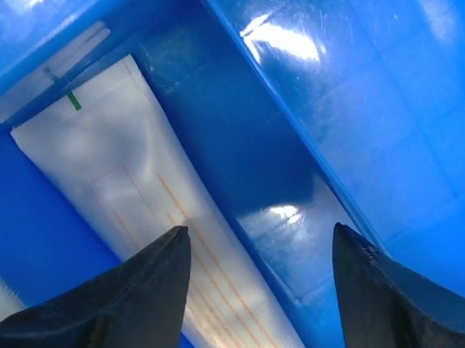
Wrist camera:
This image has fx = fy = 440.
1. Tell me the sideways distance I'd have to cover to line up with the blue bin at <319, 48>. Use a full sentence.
In the left-right direction, the blue bin is displaced from the claw by 21 millimeters to the right.
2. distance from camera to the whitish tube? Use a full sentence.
The whitish tube sits 145 millimeters from the camera.
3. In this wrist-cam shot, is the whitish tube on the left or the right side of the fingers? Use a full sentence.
From the hand's current position, the whitish tube is to the left.
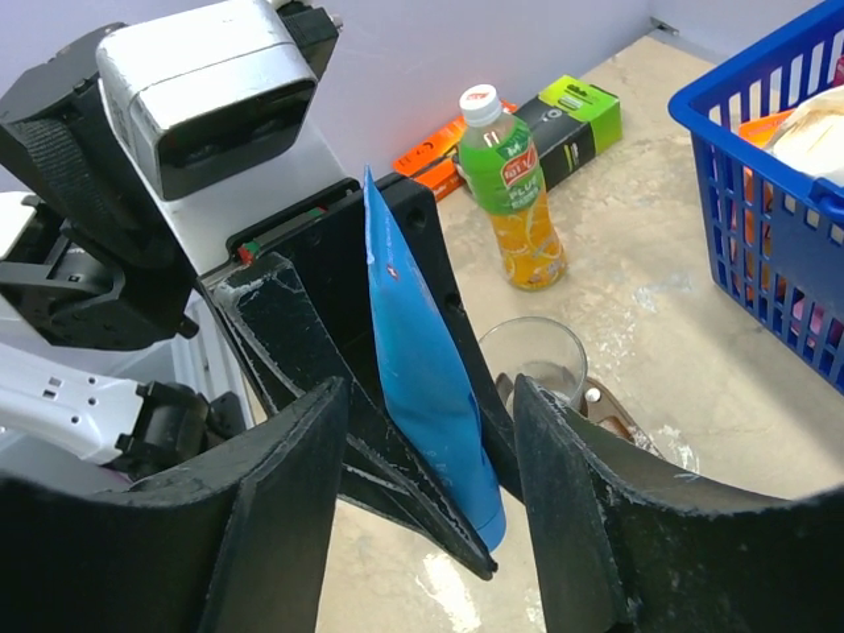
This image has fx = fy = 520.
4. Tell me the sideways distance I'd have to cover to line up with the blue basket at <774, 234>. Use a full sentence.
In the left-right direction, the blue basket is displaced from the claw by 226 millimeters to the right.
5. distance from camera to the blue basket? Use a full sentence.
The blue basket sits 337 millimeters from the camera.
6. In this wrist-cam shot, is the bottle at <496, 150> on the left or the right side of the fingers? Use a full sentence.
From the hand's current position, the bottle at <496, 150> is to the right.
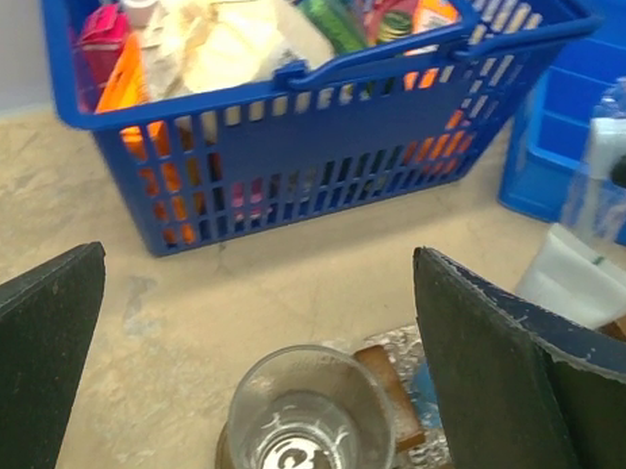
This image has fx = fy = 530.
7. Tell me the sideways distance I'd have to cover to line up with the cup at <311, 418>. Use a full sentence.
In the left-right direction, the cup at <311, 418> is displaced from the claw by 23 millimeters to the right.
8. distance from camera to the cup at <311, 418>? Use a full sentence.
The cup at <311, 418> sits 300 millimeters from the camera.
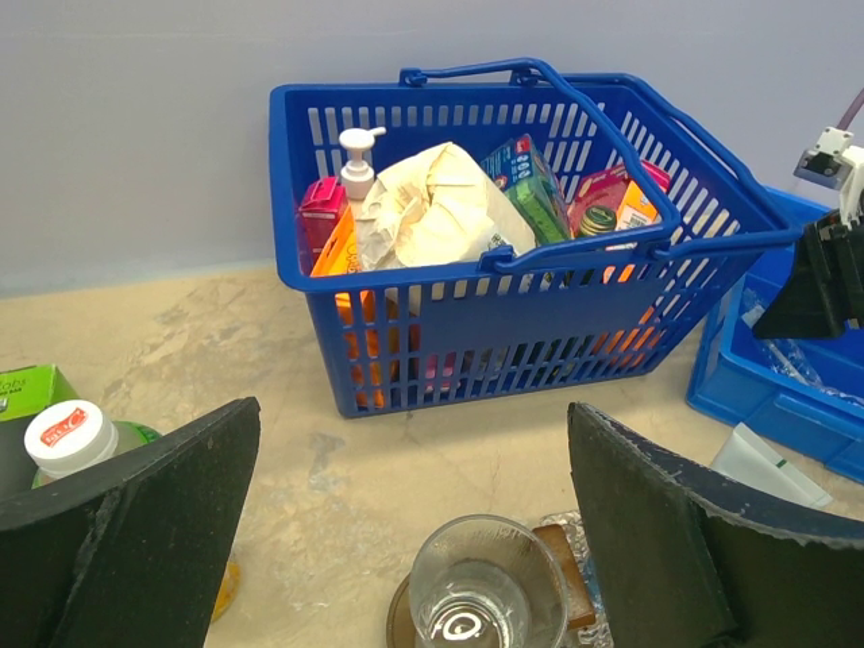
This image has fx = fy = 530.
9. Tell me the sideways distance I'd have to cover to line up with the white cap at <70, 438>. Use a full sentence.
In the left-right direction, the white cap at <70, 438> is displaced from the claw by 145 millimeters to the left.
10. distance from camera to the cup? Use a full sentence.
The cup sits 310 millimeters from the camera.
